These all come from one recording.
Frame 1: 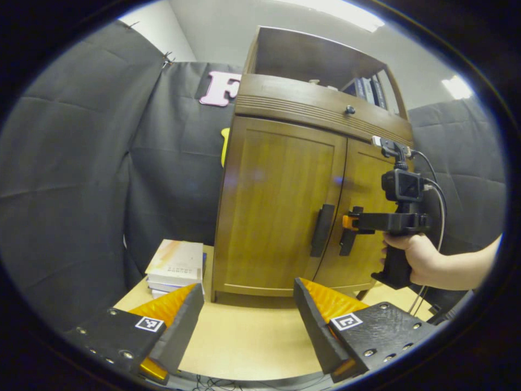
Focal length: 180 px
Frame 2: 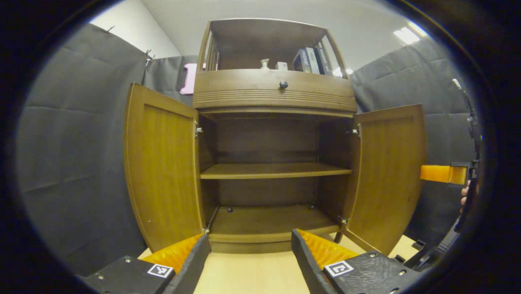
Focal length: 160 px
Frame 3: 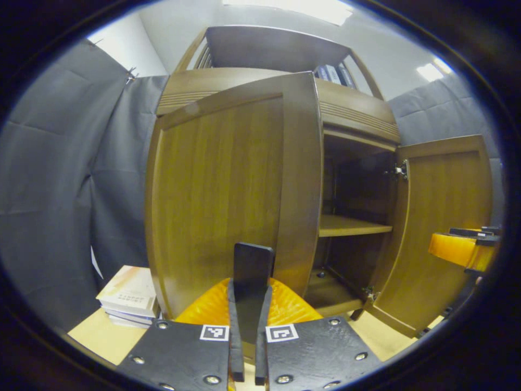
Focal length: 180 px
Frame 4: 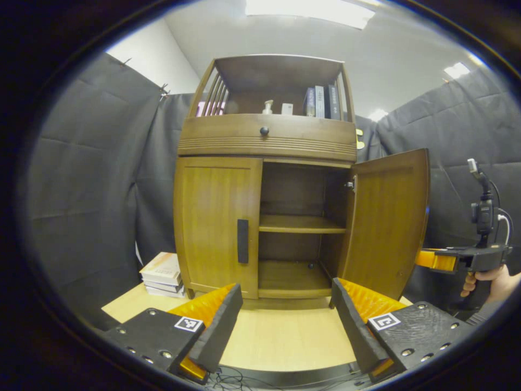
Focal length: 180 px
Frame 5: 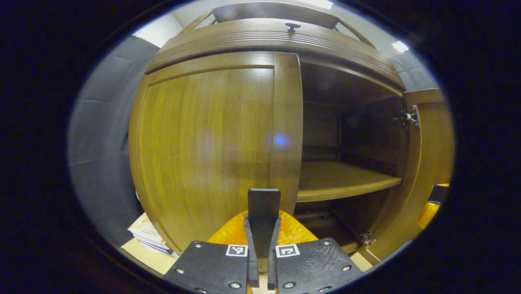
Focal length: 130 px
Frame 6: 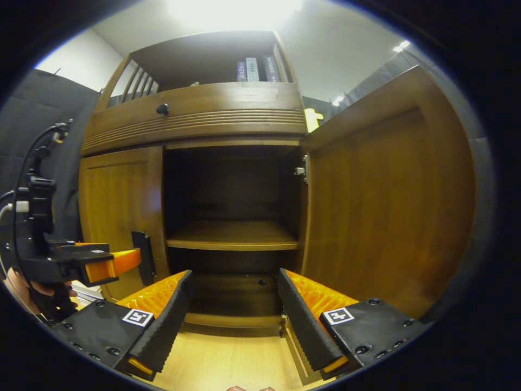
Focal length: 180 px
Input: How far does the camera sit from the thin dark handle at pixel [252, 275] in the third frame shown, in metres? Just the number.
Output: 0.099
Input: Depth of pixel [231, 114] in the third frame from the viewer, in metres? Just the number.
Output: 0.125
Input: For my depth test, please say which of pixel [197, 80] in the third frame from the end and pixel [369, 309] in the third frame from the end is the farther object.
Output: pixel [197, 80] in the third frame from the end
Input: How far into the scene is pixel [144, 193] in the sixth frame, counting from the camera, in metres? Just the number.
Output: 0.287
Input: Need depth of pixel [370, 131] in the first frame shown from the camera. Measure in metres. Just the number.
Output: 0.359
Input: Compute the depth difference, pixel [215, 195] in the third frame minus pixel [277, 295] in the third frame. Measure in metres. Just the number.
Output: 0.041
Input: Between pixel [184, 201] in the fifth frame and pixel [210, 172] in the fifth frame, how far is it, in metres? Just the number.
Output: 0.067
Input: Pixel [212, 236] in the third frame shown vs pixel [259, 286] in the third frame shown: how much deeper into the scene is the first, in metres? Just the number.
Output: 0.034
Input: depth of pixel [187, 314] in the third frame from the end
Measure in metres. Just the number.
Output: 0.076
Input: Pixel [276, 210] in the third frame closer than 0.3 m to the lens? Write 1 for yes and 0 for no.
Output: 1
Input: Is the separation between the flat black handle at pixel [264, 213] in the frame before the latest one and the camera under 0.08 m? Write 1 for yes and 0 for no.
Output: 0
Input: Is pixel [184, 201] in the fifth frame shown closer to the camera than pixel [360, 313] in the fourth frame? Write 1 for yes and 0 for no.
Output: 0
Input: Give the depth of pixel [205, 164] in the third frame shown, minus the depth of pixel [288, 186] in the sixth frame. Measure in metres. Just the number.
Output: -0.324
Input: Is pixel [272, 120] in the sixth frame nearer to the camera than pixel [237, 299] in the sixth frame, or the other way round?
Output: pixel [272, 120] in the sixth frame
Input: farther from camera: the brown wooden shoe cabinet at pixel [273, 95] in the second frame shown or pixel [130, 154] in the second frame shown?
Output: brown wooden shoe cabinet at pixel [273, 95] in the second frame shown
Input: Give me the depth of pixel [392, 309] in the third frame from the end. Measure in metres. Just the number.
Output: 0.058
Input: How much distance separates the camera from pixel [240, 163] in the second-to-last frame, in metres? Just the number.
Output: 0.128
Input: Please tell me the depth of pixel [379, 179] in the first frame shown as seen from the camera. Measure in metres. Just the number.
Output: 0.368
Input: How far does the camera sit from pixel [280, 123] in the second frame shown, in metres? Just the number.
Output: 0.720
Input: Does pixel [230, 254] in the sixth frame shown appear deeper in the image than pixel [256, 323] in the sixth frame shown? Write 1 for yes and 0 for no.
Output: 1
